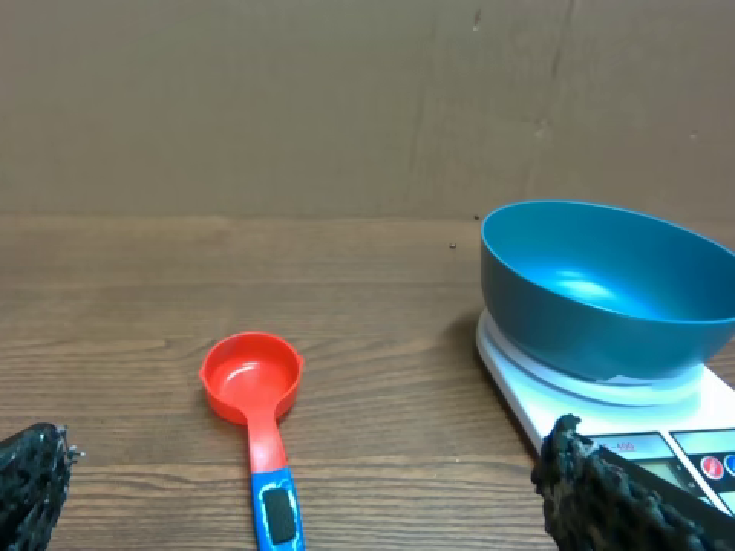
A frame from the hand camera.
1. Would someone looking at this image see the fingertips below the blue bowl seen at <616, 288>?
Yes.
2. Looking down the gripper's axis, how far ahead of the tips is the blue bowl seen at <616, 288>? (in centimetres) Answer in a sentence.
The forward offset of the blue bowl seen at <616, 288> from the gripper's fingertips along the approach axis is 27.1 cm.
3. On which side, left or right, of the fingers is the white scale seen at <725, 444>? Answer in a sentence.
The white scale seen at <725, 444> is positioned to the gripper's right.
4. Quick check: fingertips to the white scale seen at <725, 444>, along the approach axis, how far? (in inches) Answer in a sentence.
Depth-wise, along the approach, the white scale seen at <725, 444> lies in front of the fingers by 5.8 in.
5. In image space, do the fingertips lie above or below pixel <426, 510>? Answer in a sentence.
The fingertips appear above pixel <426, 510> in the photo.
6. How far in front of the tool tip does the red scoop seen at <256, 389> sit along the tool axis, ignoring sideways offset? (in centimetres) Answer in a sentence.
The approach-axis offset between the TCP and the red scoop seen at <256, 389> is 19.5 cm.
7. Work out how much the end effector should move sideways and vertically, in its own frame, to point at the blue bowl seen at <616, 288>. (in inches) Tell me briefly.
Move 9.3 in to the right and 4.1 in down.
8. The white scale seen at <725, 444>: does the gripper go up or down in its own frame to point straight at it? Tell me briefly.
Shift down.
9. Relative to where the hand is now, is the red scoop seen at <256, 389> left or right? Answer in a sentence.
To reach the red scoop seen at <256, 389>, the hand has to go left.
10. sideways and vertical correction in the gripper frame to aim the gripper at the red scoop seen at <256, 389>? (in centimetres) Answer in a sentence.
Move the gripper 3.6 cm to the left and 14.2 cm down.
